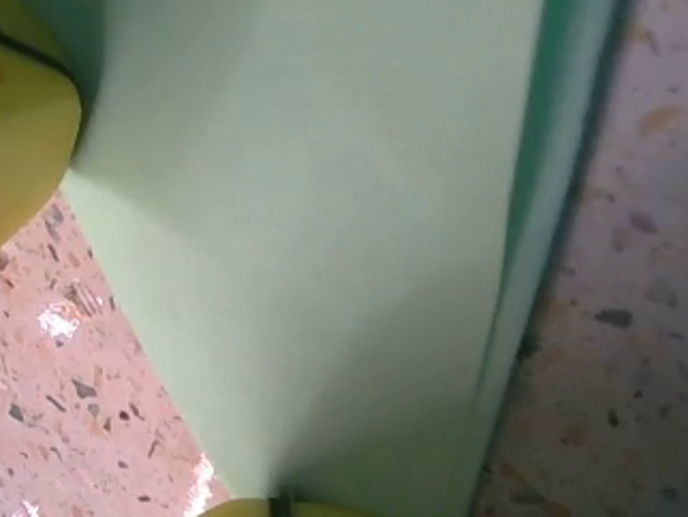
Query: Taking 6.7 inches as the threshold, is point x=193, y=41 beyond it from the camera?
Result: No
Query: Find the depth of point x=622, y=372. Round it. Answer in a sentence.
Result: The camera is 3 inches from point x=622, y=372.
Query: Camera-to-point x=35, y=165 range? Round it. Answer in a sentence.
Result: I'd say 3 inches.
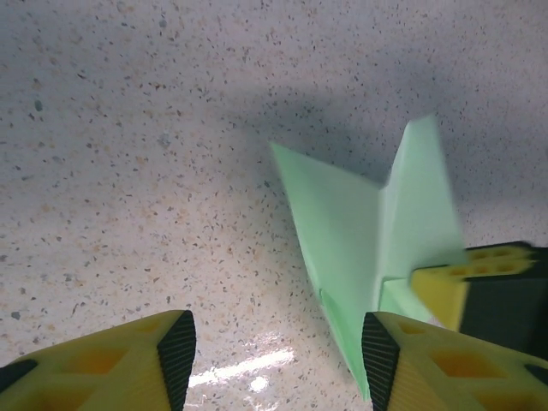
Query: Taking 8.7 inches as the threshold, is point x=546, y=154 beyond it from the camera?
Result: Yes
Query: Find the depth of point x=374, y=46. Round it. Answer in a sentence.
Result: The camera is 11 inches from point x=374, y=46.
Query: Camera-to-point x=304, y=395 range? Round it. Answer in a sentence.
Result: I'd say 9 inches.
